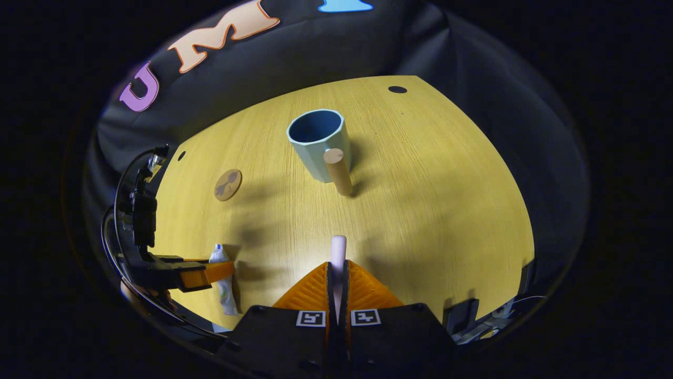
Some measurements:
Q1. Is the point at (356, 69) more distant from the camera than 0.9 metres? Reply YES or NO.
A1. NO.

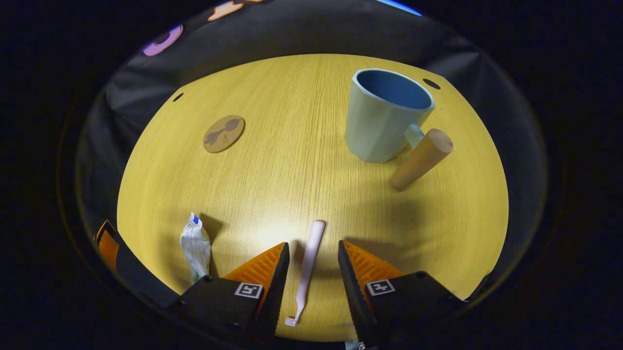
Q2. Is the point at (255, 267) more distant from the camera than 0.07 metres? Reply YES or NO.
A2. YES.

